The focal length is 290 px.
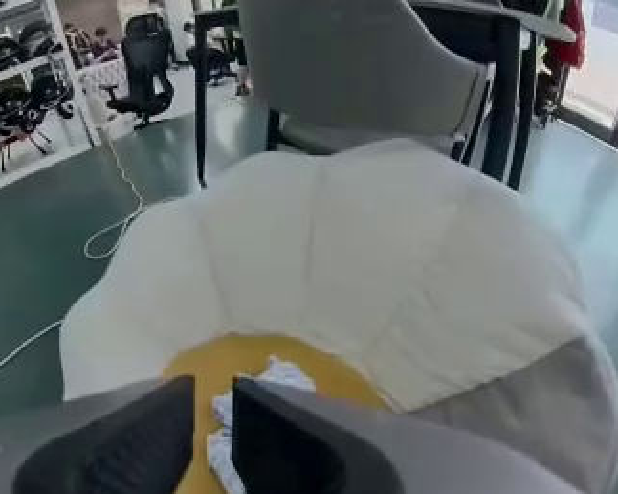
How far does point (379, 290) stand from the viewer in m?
0.47

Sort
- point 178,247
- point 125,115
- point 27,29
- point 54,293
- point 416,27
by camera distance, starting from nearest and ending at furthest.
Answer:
point 416,27
point 178,247
point 54,293
point 27,29
point 125,115

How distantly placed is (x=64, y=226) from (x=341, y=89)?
1.29m

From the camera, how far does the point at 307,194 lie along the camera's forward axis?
51.7 cm

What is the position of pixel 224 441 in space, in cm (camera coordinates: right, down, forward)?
(-10.0, 27.2, 34.7)

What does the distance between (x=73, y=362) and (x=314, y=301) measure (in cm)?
45.2

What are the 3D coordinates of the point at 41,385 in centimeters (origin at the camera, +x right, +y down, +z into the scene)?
(-69.2, 40.3, 51.7)

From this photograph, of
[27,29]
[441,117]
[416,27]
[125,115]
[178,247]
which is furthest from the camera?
[125,115]

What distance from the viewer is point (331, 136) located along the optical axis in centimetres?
57.6

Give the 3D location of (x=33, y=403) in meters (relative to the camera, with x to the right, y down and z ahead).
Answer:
(-0.688, 0.442, 0.481)

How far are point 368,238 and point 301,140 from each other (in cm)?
31.1

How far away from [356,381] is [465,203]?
328 millimetres

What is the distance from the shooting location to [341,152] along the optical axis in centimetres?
53.2

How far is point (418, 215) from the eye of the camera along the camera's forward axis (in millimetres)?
454

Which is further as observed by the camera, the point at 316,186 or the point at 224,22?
the point at 224,22

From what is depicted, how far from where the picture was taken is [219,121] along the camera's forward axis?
1.98m

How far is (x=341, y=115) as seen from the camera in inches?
18.87

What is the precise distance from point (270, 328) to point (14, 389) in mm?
762

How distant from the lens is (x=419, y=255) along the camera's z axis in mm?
446

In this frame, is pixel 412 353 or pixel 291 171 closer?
pixel 412 353

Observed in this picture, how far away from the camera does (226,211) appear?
0.51 meters

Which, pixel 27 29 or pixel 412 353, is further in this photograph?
pixel 27 29

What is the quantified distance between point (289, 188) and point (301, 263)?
0.14m
